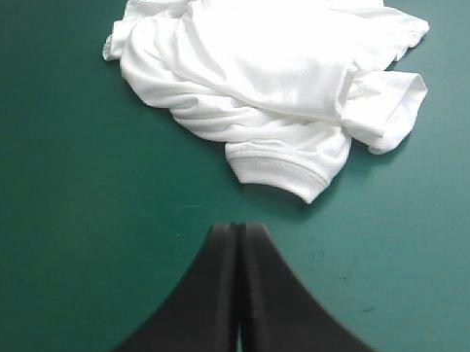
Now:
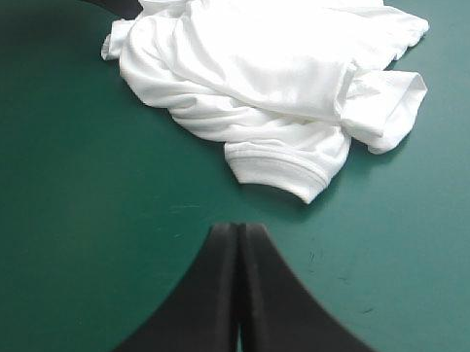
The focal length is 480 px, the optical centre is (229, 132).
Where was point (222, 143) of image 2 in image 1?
[223, 143]
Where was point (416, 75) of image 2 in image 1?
[417, 75]
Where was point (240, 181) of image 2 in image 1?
[241, 181]
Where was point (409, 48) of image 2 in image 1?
[409, 48]
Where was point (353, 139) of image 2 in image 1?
[354, 139]
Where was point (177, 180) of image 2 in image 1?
[178, 180]
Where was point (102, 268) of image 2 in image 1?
[104, 268]
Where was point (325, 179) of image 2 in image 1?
[326, 179]
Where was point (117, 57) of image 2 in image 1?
[118, 58]
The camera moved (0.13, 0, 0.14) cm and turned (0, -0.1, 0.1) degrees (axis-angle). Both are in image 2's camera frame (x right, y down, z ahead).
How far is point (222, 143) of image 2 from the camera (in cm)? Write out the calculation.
In image 1: (223, 143)
Lens distortion: small
Without the rotation = (223, 143) rotated by (0, 0.1, -0.1) degrees = (224, 143)
Disparity in x = 224 - 222 = 2 px, too small to triangulate
Estimated depth ≈ 40.1 cm
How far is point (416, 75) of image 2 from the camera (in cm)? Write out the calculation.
In image 1: (417, 75)
Lens distortion: small
Without the rotation = (417, 75) rotated by (0, 0.1, -0.1) degrees = (418, 75)
Disparity in x = 418 - 416 = 2 px, too small to triangulate
Estimated depth ≈ 44.1 cm
